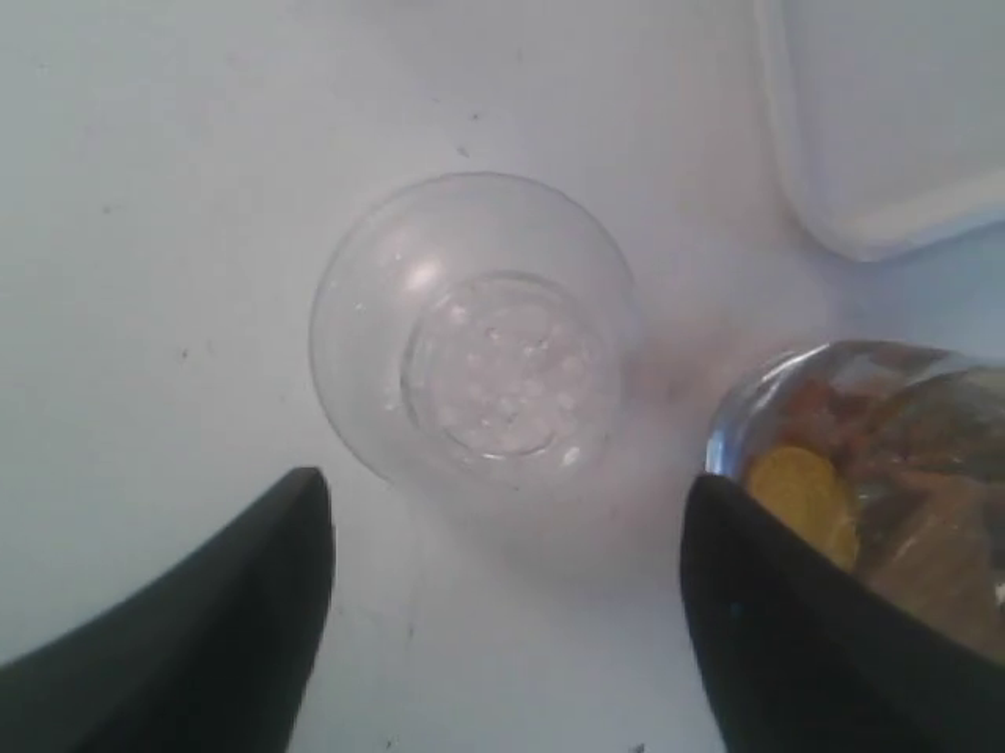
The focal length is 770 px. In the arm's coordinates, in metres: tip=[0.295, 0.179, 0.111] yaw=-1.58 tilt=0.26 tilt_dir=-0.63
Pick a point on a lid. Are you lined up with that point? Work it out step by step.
Lid: pixel (479, 338)
Where the gripper would land: (445, 408)
Gap right in the image ≈ 0.010 m
Gap up in the image ≈ 0.020 m
Image right, in the arm's axes = (cos(yaw), sin(yaw)) = (cos(-1.58), sin(-1.58)) = (-0.009, -1.000)
Image up, in the arm's axes = (-sin(yaw), cos(yaw)) = (1.000, -0.009)
Move = gap right · image right + gap up · image up = 0.010 · (-0.009, -1.000) + 0.020 · (1.000, -0.009) = (0.020, -0.010) m
Target = tip + move = (0.295, 0.179) + (0.020, -0.010) = (0.315, 0.169) m
Distance to move = √(0.020² + (-0.010)²) = 0.022 m
Lined up (within 0.02 m)? 0.022 ≥ 0.02, so no
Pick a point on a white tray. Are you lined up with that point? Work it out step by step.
White tray: pixel (905, 126)
Where the gripper would land: (445, 408)
Gap right in the image ≈ 0.132 m
Gap up in the image ≈ 0.082 m
Image right, in the arm's axes = (cos(yaw), sin(yaw)) = (cos(-1.58), sin(-1.58)) = (-0.009, -1.000)
Image up, in the arm's axes = (-sin(yaw), cos(yaw)) = (1.000, -0.009)
Move = gap right · image right + gap up · image up = 0.132 · (-0.009, -1.000) + 0.082 · (1.000, -0.009) = (0.081, -0.133) m
Target = tip + move = (0.295, 0.179) + (0.081, -0.133) = (0.376, 0.046) m
Distance to move = √(0.081² + (-0.133)²) = 0.156 m
Lined up (within 0.02 m)? 0.156 ≥ 0.02, so no
